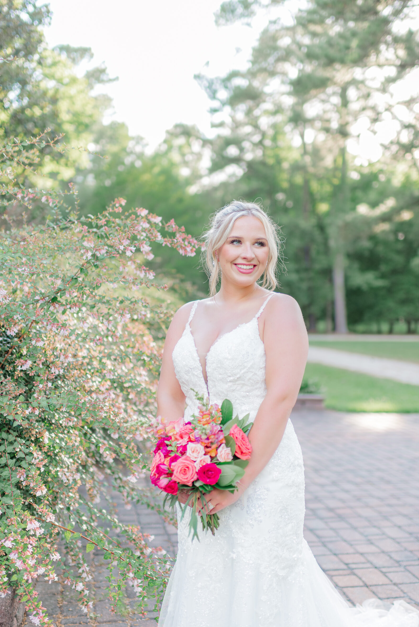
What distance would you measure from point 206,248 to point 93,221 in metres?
0.69

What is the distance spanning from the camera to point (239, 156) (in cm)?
3375

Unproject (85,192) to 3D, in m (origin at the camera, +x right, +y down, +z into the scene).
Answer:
(-7.70, -7.53, 33.21)

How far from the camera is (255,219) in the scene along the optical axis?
256 centimetres

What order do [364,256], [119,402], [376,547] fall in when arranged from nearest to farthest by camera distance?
[119,402] < [376,547] < [364,256]

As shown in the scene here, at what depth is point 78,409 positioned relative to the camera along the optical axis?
9.88 feet

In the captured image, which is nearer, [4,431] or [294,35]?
[4,431]

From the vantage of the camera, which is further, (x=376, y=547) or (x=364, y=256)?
(x=364, y=256)

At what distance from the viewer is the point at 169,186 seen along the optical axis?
104 ft

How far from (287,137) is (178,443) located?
1540 inches

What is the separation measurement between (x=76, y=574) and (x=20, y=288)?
7.05 feet

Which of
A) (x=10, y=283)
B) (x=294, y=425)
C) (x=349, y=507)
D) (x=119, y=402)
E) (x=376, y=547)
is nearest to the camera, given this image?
(x=10, y=283)

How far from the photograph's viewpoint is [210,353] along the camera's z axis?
2.45 meters

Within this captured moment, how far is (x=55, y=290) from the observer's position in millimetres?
2846

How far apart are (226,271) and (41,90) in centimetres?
854

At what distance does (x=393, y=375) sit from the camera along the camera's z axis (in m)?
16.0

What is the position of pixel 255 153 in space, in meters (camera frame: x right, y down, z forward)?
(2.97, -10.42, 34.78)

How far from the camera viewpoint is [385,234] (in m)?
23.9

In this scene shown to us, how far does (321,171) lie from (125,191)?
12286 mm

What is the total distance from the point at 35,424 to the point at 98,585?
5.50 feet

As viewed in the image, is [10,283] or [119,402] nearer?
[10,283]

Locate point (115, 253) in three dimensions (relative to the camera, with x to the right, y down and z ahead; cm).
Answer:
(-52, -33, 298)

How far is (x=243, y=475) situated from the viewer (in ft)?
6.85
